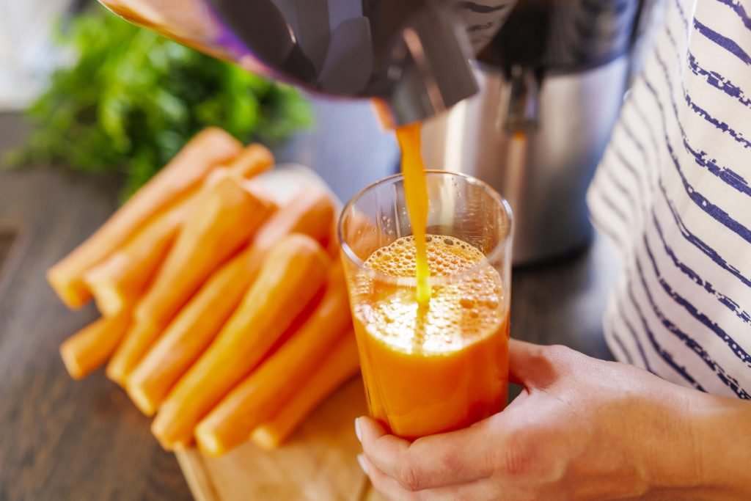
<question>distance camera the glass of carrot juice @ (444, 326)
(Unit: centimetres) Reply in plain English.</question>
<answer>The depth is 51.4 centimeters.</answer>
<question>distance camera the pile of carrot @ (214, 300)
(Unit: centimetres) Reply in plain English.</question>
<answer>The depth is 68.5 centimeters.</answer>
<question>distance camera the green leafy herb @ (147, 102)
(Unit: centimetres) Reply in plain English.</question>
<answer>The depth is 82.0 centimeters.</answer>
<question>distance camera pixel (225, 270)
(Unit: centimetres) Reply in plain English.</question>
<answer>The depth is 69.7 centimeters.</answer>
